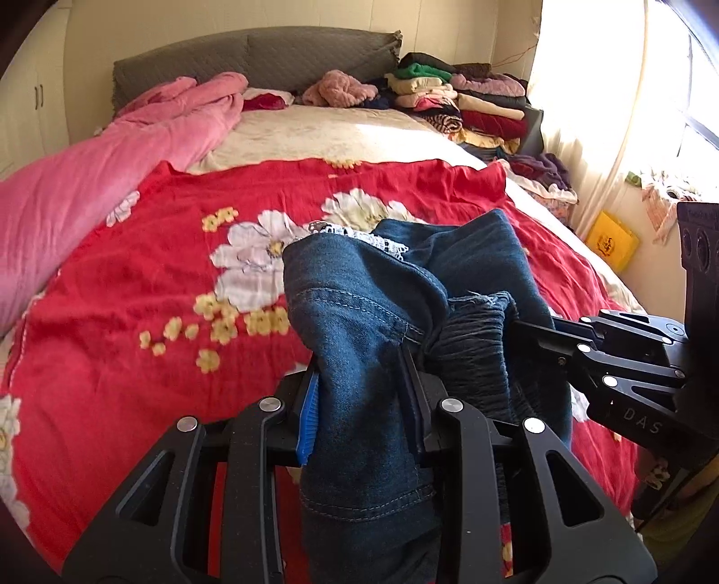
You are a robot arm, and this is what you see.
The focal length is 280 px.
Quick one: the point at (542, 125) nearer the lens than the red floral bedspread located at (134, 314)?
No.
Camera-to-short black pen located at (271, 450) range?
This photo doesn't show any short black pen.
Tell me how far into the scene the point at (266, 270) sits, measured from the camera.
Looks like 26.7 cm.
How far off is the point at (239, 286) from the point at (288, 338)?
Roughly 7.7 cm in a straight line.
